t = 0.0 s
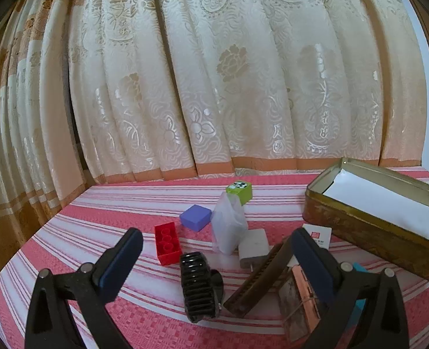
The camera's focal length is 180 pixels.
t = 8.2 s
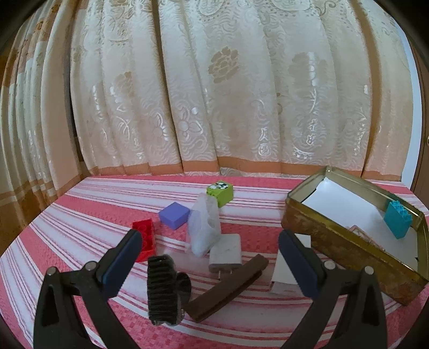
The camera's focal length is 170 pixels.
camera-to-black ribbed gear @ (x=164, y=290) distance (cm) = 12
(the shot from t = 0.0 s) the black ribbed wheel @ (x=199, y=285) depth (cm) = 13
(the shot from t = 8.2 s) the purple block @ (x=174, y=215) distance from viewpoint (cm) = 25
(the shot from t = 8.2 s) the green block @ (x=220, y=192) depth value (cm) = 28
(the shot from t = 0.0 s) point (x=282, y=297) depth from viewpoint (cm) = 13
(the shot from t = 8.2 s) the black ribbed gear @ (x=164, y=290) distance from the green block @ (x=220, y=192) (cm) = 19
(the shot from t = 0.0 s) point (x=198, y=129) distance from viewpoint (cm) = 38
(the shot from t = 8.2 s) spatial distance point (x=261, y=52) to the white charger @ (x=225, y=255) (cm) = 36
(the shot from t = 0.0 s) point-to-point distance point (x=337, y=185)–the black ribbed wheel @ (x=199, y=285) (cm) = 33
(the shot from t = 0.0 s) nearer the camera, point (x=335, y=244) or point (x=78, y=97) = point (x=335, y=244)
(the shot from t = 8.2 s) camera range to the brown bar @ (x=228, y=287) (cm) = 13
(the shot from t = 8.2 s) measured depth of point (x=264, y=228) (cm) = 23
